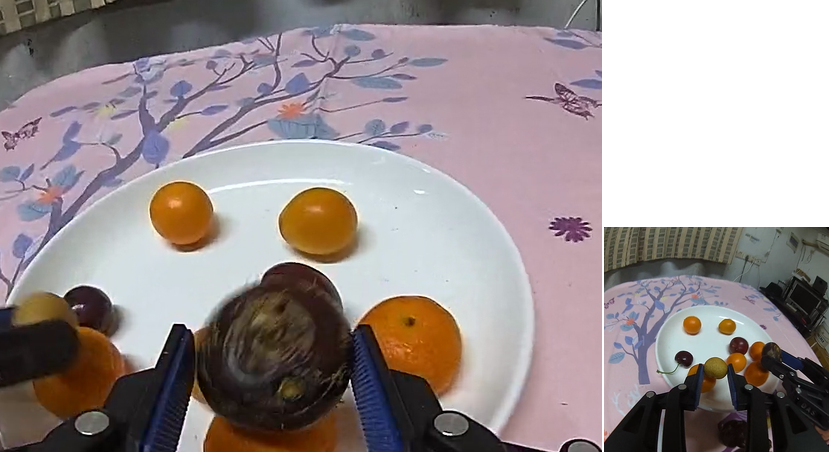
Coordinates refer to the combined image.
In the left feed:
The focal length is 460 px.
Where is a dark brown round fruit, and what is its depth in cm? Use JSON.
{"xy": [273, 362], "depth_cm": 11.7}
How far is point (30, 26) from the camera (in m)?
0.988
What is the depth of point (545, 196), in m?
0.254
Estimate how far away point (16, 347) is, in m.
0.120
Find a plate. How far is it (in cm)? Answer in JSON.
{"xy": [457, 221], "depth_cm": 22.4}
